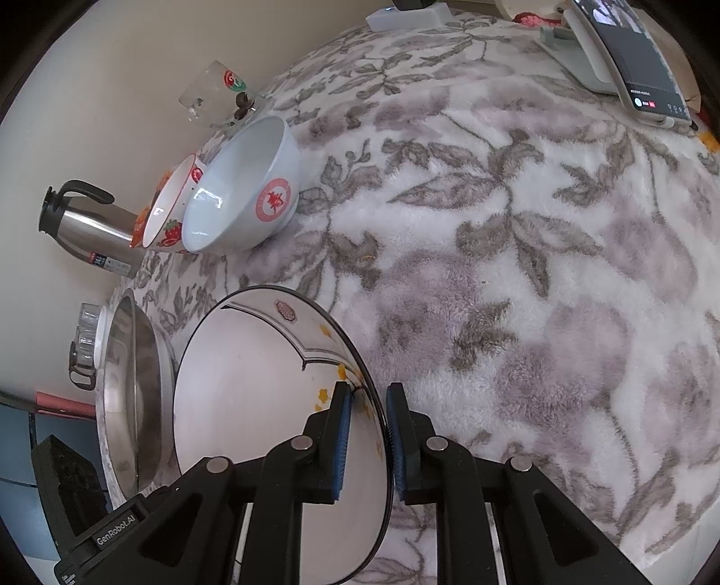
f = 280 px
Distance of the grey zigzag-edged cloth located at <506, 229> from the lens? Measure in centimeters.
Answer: no grey zigzag-edged cloth in this image
Let me know the depth of pixel <581, 290>. Measure in centimeters.
Answer: 9.3
If you measured straight from pixel <188, 138> to pixel <563, 276> with a ruler, what would you get? Measure in centimeters.
Answer: 62.0
distance from camera to the flowered fleece cloth located at <517, 270>? Measure in centimeters.
Answer: 10.9
